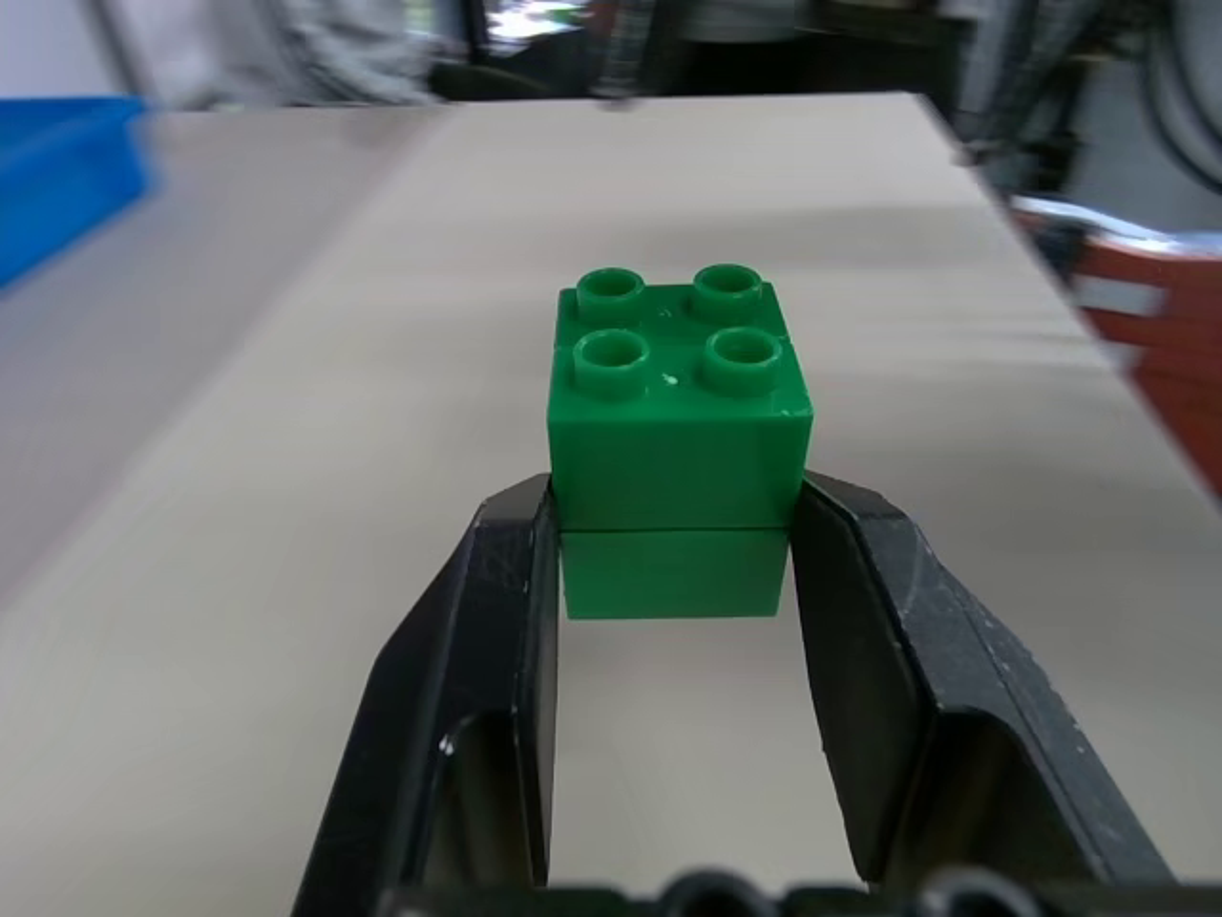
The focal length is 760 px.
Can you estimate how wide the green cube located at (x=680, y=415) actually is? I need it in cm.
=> 3.1
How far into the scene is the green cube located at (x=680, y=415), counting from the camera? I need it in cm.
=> 8.9
